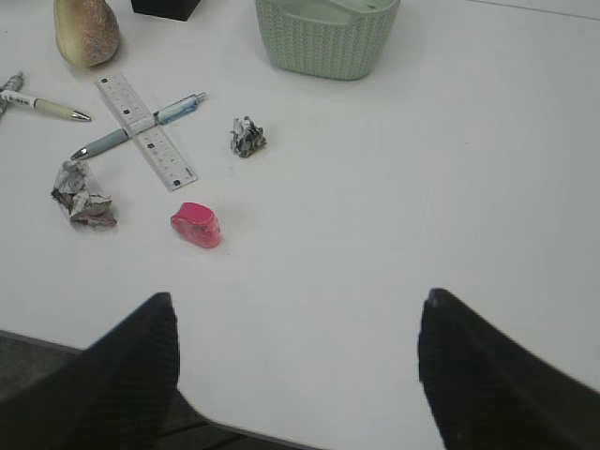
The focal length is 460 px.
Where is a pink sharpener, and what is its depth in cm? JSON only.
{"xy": [194, 220], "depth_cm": 36.1}
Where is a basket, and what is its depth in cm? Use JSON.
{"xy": [320, 37], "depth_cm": 47.4}
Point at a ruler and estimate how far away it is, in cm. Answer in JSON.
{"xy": [172, 168], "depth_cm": 43.6}
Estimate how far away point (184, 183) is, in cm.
42.7
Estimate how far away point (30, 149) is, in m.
0.444
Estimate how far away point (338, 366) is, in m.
0.333
